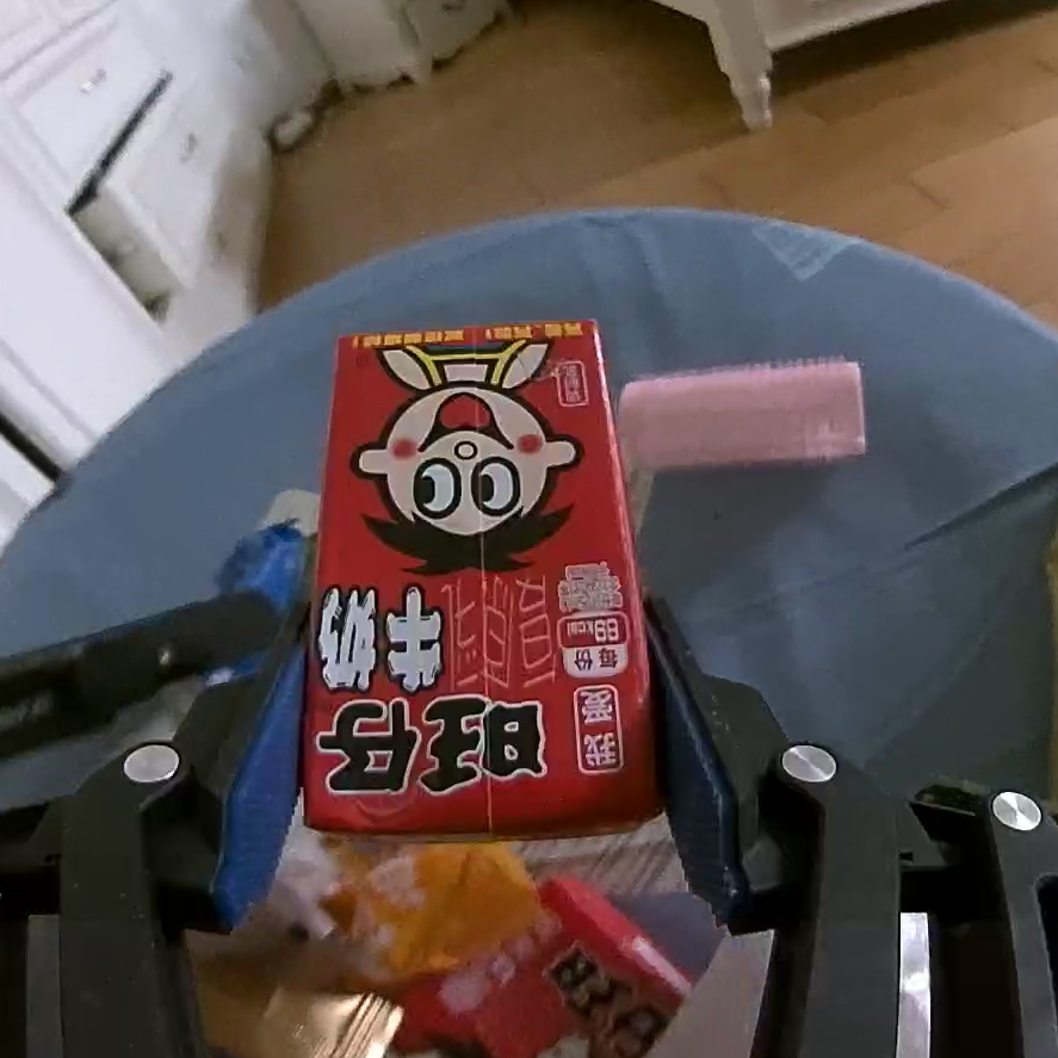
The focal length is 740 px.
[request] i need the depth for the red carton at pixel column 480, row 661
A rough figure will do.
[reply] 10 centimetres
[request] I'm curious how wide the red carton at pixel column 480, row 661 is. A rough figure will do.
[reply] 5 centimetres
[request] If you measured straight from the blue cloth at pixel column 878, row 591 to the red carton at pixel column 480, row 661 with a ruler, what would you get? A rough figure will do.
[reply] 13 centimetres
